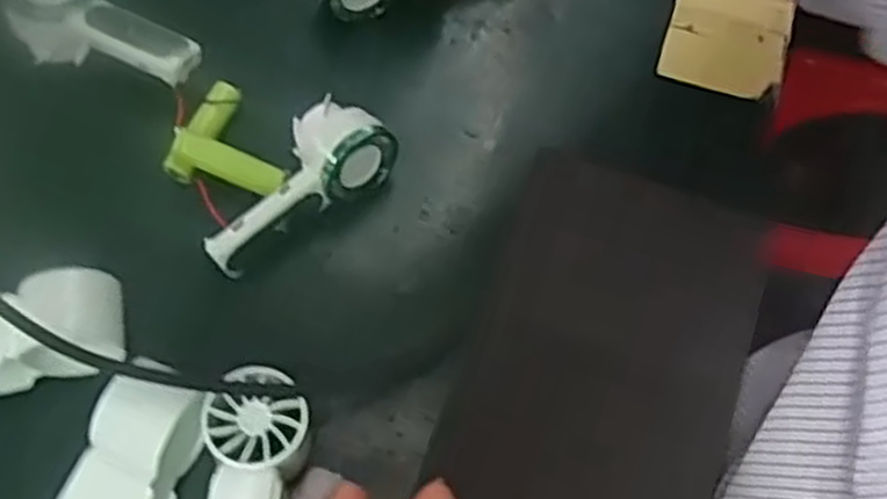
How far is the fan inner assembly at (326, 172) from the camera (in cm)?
39.6
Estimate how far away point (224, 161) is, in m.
0.398
